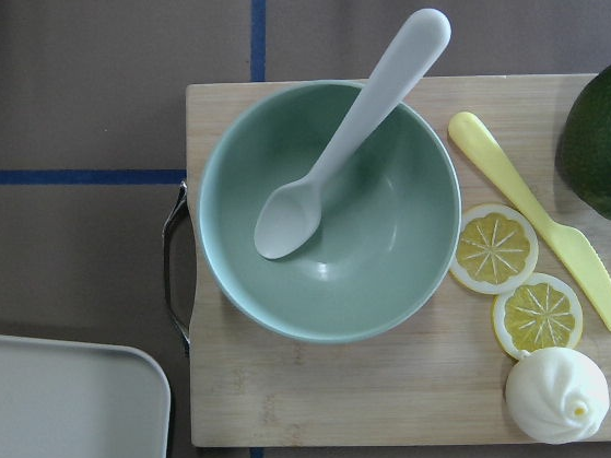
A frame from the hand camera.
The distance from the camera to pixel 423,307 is 33 centimeters.
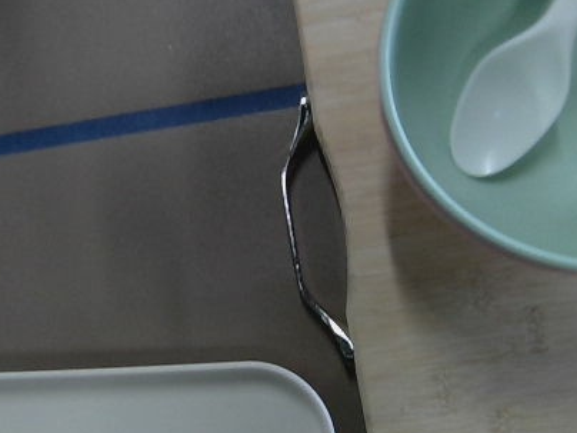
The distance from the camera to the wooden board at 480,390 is 26 centimeters.
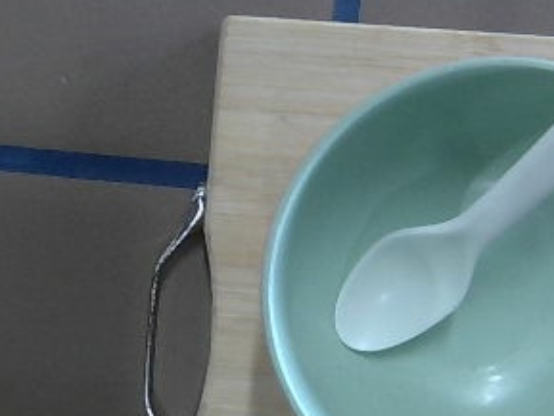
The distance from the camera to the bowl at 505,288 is 31 centimeters.
